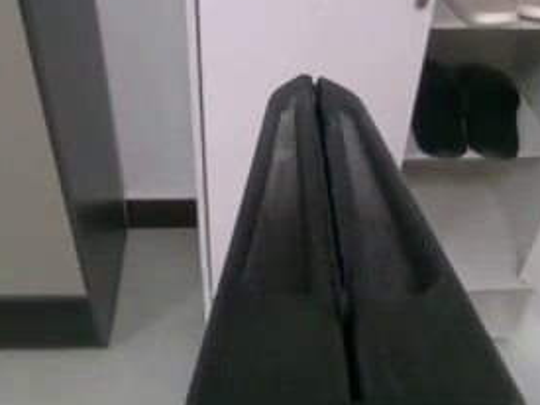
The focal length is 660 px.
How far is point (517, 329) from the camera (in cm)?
103.4
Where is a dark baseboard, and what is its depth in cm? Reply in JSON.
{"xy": [150, 213], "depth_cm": 116.5}
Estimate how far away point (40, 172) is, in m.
0.766
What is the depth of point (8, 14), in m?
0.637
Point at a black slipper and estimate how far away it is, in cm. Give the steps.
Location: (489, 91)
Opposite edges: (464, 112), (517, 112)
Size in the image = 517 − 464 = 53 px
Real size ≈ 7.2 cm
Distance from the camera = focal length × real size / size in the image = 660 × 7.2 / 53 = 89.7 cm
